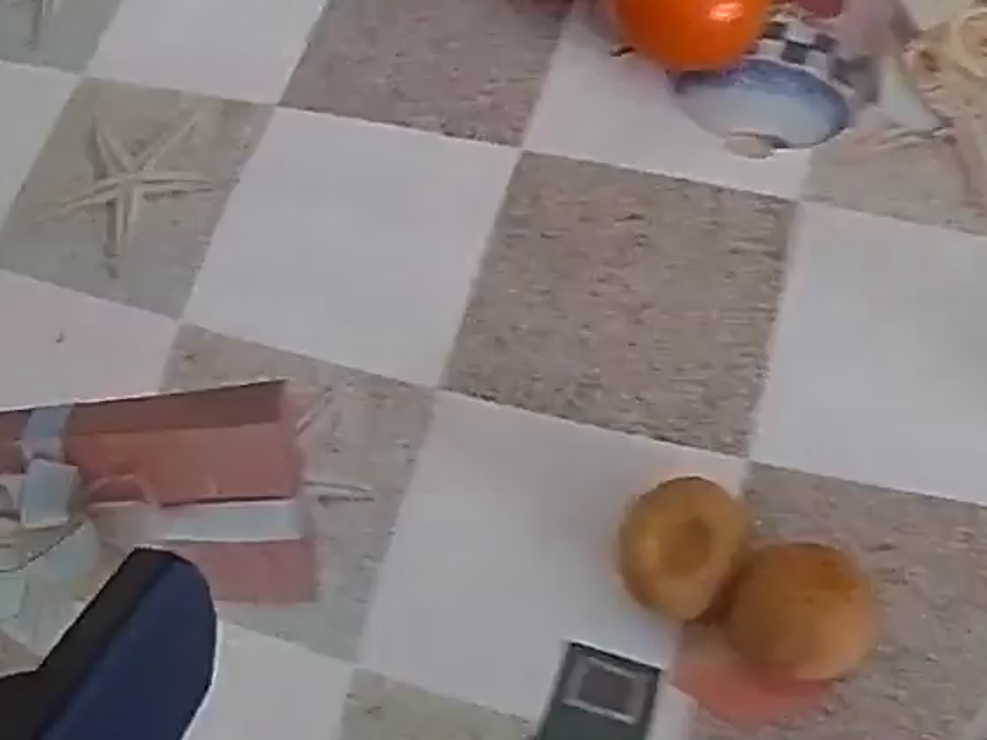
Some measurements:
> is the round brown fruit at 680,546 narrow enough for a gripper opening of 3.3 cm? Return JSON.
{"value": true}
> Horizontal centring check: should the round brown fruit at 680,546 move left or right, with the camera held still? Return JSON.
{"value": "left"}
